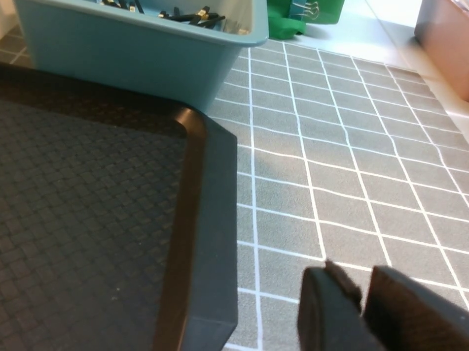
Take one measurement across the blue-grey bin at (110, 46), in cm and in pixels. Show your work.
Real span ~ 18.5 cm
Edge pixels: (30, 53), (238, 53)
Span in pixels = 238 - 30 = 208 px
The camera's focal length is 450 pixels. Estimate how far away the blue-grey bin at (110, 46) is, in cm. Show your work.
Depth = focal length * real span / span in pixels = 450 * 18.5 / 208 = 40.0 cm
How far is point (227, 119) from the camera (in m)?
0.436
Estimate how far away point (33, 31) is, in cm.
37.9
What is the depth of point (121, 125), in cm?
38.0
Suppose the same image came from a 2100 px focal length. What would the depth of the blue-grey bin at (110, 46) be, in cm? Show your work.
Depth = focal length * real span / span in pixels = 2100 * 18.5 / 208 = 186.8 cm
